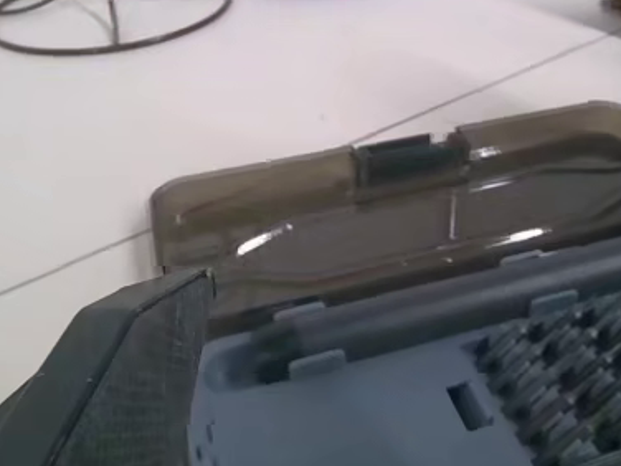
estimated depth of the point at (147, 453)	7.8 cm
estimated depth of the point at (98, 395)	6.7 cm
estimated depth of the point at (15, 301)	23.3 cm
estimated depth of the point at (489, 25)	41.3 cm
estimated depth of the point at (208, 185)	26.1 cm
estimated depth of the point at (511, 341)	18.1 cm
